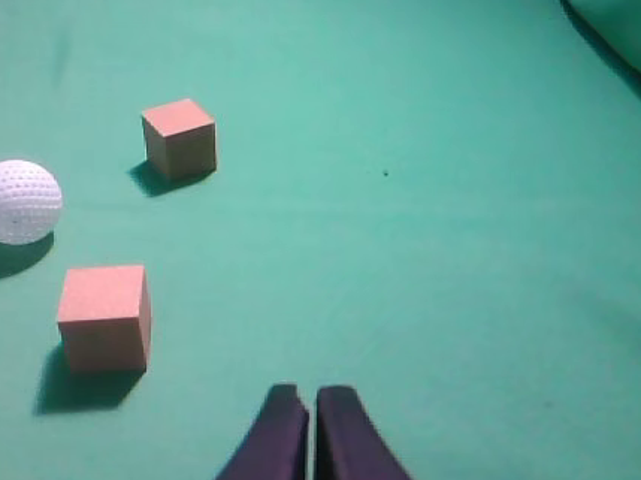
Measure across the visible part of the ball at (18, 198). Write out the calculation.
True size ≈ 3.8 cm
Opposite edges: (18, 160), (18, 244)
Apparent size = 244 − 160 = 84 px
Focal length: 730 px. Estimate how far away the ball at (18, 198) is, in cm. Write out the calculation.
Distance = focal length × true size ÷ apparent size = 730 × 3.8 ÷ 84 = 33.0 cm
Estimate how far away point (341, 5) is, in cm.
59.7
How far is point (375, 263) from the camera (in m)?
0.343
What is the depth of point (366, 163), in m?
0.412
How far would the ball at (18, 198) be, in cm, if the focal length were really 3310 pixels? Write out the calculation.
Distance = focal length × true size ÷ apparent size = 3310 × 3.8 ÷ 84 = 149.7 cm
